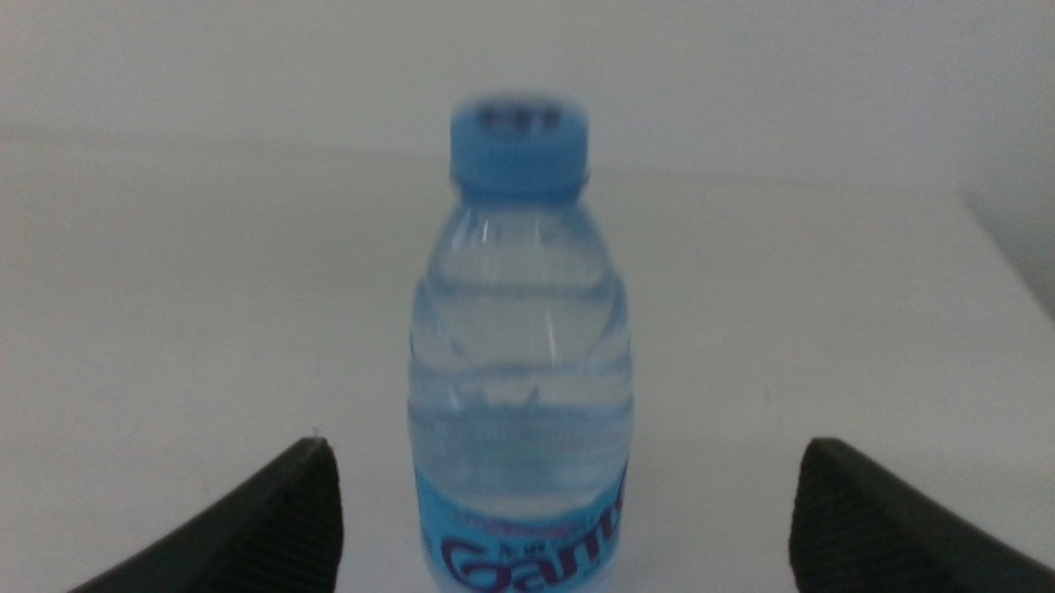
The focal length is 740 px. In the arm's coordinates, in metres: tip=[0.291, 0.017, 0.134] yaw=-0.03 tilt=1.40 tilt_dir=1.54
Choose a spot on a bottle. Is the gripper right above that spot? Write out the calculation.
Bottle: pixel (492, 397)
Where the gripper would land: below the picture
Gap right in the picture ≈ -0.015 m
Gap up in the picture ≈ 0.063 m
Picture right, in the arm's axes = (cos(yaw), sin(yaw)) = (cos(-0.03), sin(-0.03)) = (1.000, -0.030)
Picture up, in the arm's axes = (-sin(yaw), cos(yaw)) = (0.030, 1.000)
Move = gap right × picture right + gap up × picture up = -0.015 × (1.000, -0.030) + 0.063 × (0.030, 1.000) = (-0.013, 0.063) m
Target = tip + move = (0.291, 0.017) + (-0.013, 0.063) = (0.278, 0.080) m
Distance to move = √((-0.013)² + 0.063²) = 0.064 m
Lined up (within 0.02 m)? 0.064 ≥ 0.02, so no
